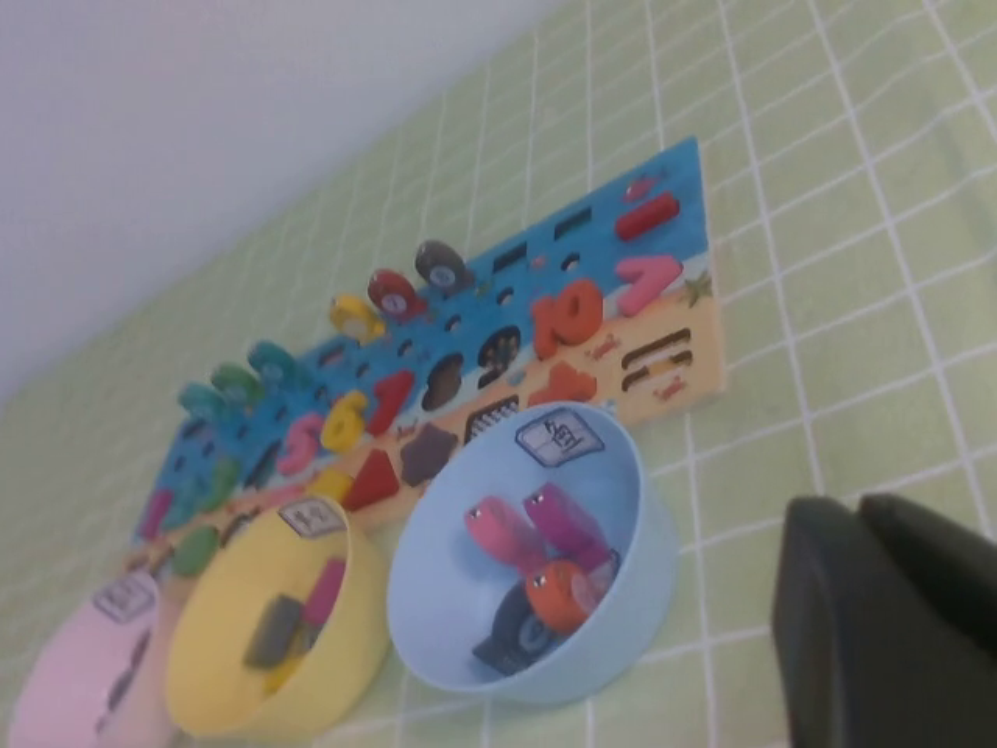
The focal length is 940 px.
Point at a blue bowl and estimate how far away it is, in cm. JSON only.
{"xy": [447, 588], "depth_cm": 38.7}
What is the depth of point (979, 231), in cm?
33.3
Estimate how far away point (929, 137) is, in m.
0.37
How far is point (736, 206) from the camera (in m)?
0.43
